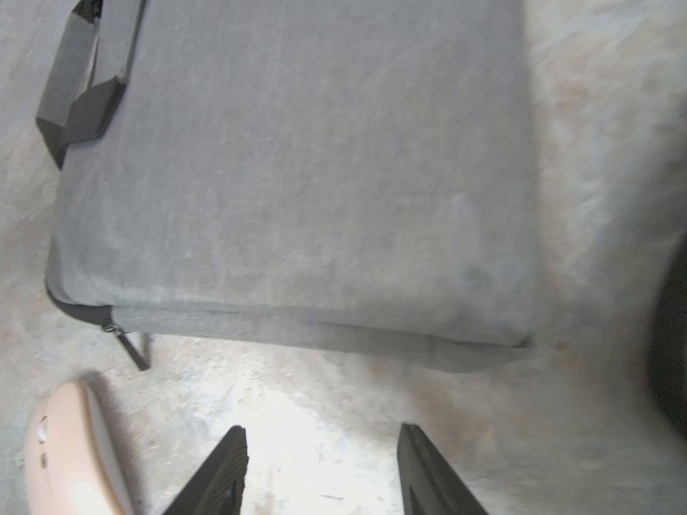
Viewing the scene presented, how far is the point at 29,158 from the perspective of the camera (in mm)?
266

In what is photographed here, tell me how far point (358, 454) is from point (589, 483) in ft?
0.33

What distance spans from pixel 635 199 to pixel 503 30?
101mm

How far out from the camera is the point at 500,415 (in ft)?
0.46

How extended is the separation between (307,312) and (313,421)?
64 millimetres

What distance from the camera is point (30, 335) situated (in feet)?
0.73

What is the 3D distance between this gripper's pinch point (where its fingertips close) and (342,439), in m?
0.07

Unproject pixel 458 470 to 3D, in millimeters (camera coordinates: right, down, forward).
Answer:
(55, 96, 140)

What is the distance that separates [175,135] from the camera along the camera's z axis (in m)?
0.17

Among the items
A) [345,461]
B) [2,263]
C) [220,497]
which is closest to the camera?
[220,497]

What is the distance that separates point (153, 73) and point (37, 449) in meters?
0.24

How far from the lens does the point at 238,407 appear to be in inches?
6.70

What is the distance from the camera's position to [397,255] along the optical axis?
131 mm

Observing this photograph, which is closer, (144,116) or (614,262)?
(614,262)

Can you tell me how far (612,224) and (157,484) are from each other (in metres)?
0.29

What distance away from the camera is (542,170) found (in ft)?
0.52

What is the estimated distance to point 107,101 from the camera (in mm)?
190

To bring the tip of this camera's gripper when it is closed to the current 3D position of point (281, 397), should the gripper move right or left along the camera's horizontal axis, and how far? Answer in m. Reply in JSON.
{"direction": "left", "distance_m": 0.032}

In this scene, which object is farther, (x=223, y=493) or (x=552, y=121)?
(x=552, y=121)

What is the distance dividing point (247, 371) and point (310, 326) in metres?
0.06

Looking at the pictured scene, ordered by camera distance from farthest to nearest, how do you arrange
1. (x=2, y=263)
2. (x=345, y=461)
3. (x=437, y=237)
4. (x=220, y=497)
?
(x=2, y=263) → (x=345, y=461) → (x=437, y=237) → (x=220, y=497)

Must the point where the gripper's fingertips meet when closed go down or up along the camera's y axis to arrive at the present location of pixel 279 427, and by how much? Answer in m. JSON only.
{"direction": "down", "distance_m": 0.039}

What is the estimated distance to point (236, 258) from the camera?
0.479 ft

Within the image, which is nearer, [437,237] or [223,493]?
[223,493]

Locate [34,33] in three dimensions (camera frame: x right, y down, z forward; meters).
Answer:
(-0.346, -0.234, 0.307)

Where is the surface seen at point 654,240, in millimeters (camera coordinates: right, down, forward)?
(144, -7, 143)

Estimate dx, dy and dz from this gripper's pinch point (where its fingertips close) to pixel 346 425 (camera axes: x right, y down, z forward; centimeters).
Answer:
(0.6, 3.3, 6.1)
